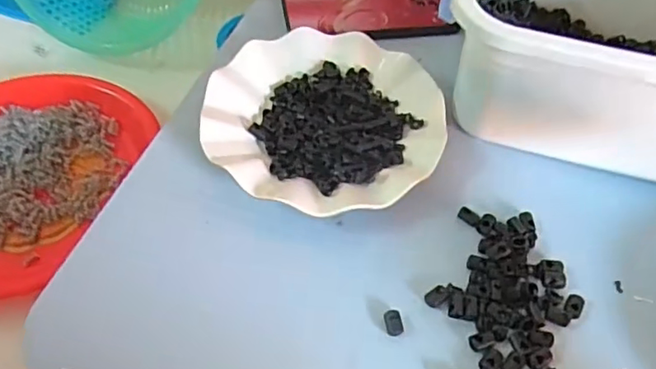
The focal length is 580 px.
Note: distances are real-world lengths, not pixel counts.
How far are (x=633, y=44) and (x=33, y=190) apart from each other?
0.54 m

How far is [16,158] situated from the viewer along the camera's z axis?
0.50m

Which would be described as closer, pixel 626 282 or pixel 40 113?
pixel 626 282

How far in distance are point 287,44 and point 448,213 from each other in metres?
0.20

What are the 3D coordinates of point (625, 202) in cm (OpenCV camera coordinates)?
(22.6, 1.3, 43.6)

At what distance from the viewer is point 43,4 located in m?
0.58

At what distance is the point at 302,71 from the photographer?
48.3cm

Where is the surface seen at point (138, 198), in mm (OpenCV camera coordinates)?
(-132, 10, 400)

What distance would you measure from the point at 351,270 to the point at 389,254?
0.097 feet

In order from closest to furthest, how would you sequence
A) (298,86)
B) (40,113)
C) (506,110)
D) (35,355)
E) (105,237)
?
1. (35,355)
2. (105,237)
3. (506,110)
4. (298,86)
5. (40,113)

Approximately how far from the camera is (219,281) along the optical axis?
38.3 centimetres

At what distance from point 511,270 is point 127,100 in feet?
1.22

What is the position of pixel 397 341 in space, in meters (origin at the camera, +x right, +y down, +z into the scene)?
(0.044, 0.099, 0.363)

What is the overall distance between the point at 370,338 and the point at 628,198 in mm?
232

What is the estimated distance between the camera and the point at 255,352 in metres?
0.36

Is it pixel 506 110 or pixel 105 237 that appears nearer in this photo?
pixel 105 237

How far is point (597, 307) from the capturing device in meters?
0.38

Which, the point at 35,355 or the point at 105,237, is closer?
the point at 35,355

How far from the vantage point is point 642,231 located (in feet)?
1.39

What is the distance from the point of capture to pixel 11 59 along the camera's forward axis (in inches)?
23.05

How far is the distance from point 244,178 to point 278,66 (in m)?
0.12

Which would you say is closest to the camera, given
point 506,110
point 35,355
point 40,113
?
point 35,355

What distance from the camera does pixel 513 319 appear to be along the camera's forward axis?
1.220 feet
